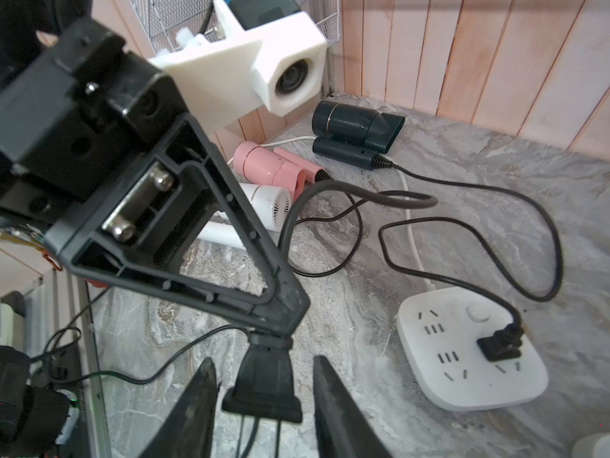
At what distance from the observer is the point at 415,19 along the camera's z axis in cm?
50.7

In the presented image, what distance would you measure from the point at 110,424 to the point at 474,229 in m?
0.512

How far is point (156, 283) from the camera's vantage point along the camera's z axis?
0.090 metres

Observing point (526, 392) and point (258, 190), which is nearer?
point (526, 392)

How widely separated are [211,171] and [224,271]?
32.2cm

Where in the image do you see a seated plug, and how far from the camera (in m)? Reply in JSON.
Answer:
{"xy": [499, 345], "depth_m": 0.247}

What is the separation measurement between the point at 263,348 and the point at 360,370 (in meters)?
0.234

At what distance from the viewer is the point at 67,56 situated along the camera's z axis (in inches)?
2.58

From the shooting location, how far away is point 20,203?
68 millimetres

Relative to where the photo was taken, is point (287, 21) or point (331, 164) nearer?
point (287, 21)

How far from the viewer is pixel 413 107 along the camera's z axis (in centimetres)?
60.0

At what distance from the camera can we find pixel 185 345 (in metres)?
0.330

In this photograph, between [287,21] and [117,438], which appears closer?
[287,21]

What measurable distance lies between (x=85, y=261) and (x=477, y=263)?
38.5 cm

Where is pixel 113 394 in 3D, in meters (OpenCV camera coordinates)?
(-0.252, 0.203, 0.303)

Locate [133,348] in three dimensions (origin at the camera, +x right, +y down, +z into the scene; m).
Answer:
(-0.248, 0.161, 0.337)

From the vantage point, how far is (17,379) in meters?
0.210

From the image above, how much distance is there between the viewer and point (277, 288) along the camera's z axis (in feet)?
0.311
